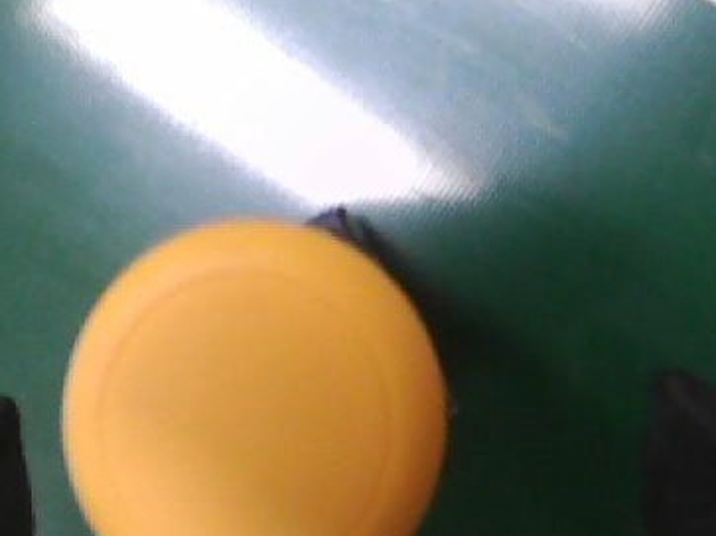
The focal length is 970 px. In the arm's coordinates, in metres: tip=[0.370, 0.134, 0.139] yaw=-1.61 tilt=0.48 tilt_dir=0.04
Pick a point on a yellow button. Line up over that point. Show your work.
Yellow button: pixel (257, 416)
Going straight down, the gripper lands at: (350, 462)
Error right in the picture ≈ -0.008 m
Error up in the picture ≈ 0.008 m
Picture right, in the arm's axes = (cos(yaw), sin(yaw)) = (cos(-1.61), sin(-1.61)) = (-0.039, -0.999)
Picture up, in the arm's axes = (-sin(yaw), cos(yaw)) = (0.999, -0.039)
Move = error right * picture right + error up * picture up = -0.008 * (-0.039, -0.999) + 0.008 * (0.999, -0.039) = (0.008, 0.008) m
Target = tip + move = (0.370, 0.134) + (0.008, 0.008) = (0.378, 0.142) m
Length of the move = sqrt(0.008^2 + 0.008^2) = 0.011 m
Lined up already (within 0.02 m)? 0.011 < 0.02, so yes
